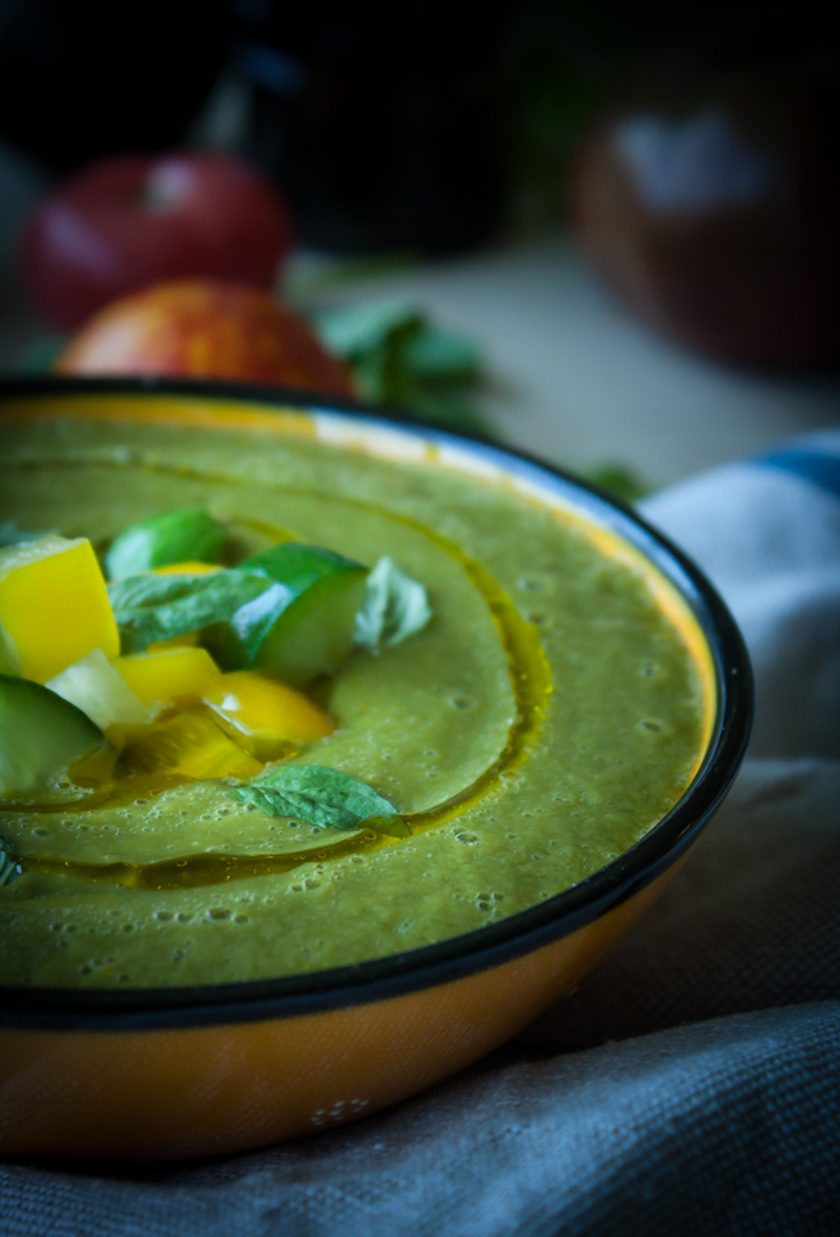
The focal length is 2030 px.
More than 5.4 centimetres wide: is that true of the diced cucumber at 296,615? Reply YES or NO.
NO

Judging from the image, how far is the chopped yellow bell pepper at 188,749 from the diced cucumber at 296,615? Answer in cm. A rough figure will do. Just the number.
3

Please, the length of the red tomato at 206,339? Answer in cm. A rough figure will do. Just the number.
6

Is the red tomato at 206,339 nearer to the camera than the diced cucumber at 296,615, or the other way round?
diced cucumber

